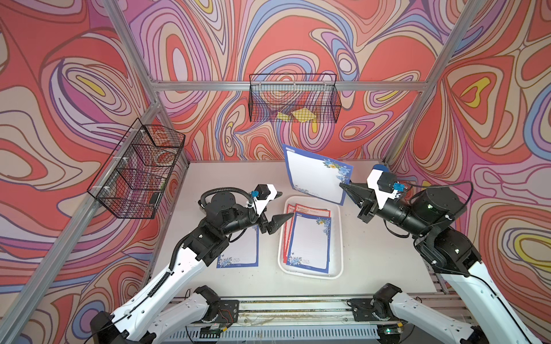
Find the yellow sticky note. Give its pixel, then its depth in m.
(302, 114), 0.926 m
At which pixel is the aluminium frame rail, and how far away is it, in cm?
(156, 85), 89.0 cm
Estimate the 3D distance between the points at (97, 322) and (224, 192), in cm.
33.3
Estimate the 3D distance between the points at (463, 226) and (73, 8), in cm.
139.2
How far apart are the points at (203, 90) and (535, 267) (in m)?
1.259
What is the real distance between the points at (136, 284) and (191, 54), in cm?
94.1
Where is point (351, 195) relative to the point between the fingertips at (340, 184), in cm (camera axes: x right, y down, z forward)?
2.8, 2.7, -0.6
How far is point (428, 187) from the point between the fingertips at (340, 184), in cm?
18.4
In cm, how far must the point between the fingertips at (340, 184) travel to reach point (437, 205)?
20.4
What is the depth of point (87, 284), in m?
0.617
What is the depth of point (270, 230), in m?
0.562
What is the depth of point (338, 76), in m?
0.915
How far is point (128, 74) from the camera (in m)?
0.797
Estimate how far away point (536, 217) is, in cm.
54.1
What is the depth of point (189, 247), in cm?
48.7
